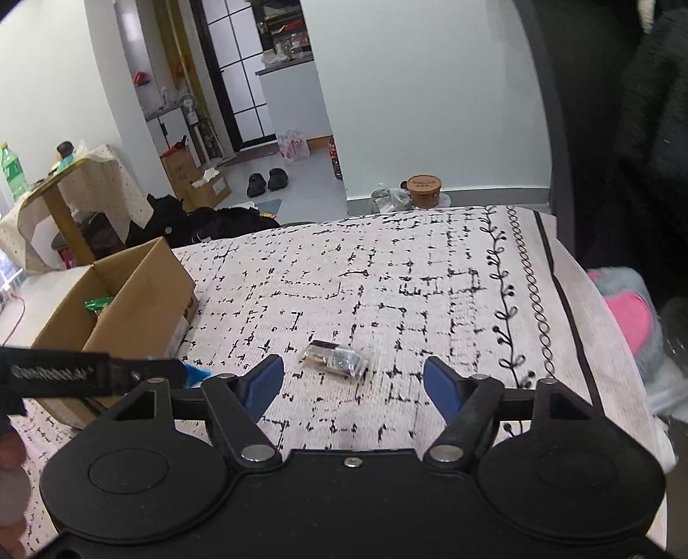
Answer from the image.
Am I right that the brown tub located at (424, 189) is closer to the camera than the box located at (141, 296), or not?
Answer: No.
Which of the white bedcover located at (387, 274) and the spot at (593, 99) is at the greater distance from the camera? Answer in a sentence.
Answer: Comparing the spot at (593, 99) and the white bedcover located at (387, 274), the more distant object is the white bedcover located at (387, 274).
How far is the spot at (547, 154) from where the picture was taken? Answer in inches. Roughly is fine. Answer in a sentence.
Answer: Measured from the camera, the spot at (547, 154) is 43 inches away.
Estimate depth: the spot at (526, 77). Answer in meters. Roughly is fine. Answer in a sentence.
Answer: Looking through the camera, the spot at (526, 77) is about 0.91 meters away.
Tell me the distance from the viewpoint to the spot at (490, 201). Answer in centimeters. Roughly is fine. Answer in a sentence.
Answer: Seen from the camera, the spot at (490, 201) lies at a depth of 129 centimeters.
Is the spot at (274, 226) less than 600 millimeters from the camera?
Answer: No.
